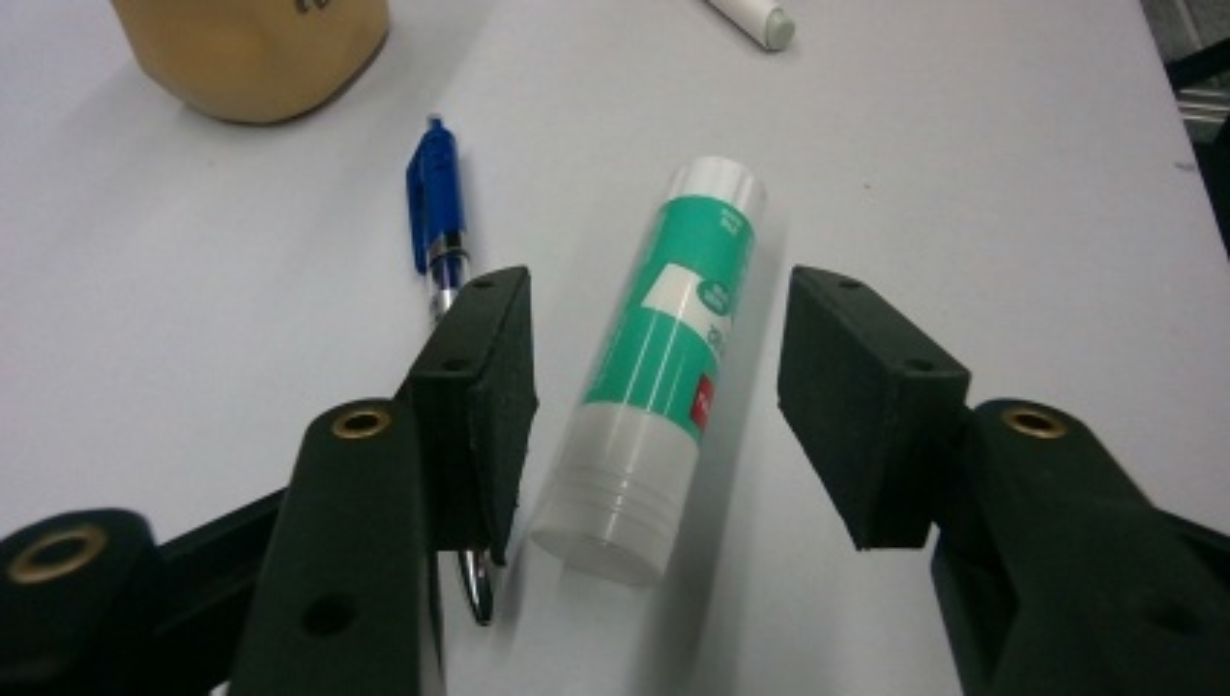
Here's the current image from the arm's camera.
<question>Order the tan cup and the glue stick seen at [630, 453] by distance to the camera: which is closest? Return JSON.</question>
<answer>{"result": "glue stick"}</answer>
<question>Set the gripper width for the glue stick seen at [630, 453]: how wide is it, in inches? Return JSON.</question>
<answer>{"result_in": 0.9}</answer>
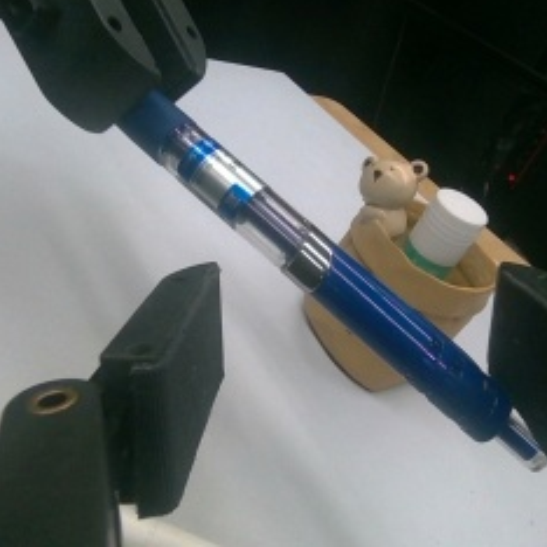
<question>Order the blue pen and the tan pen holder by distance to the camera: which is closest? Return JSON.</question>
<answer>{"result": "blue pen"}</answer>
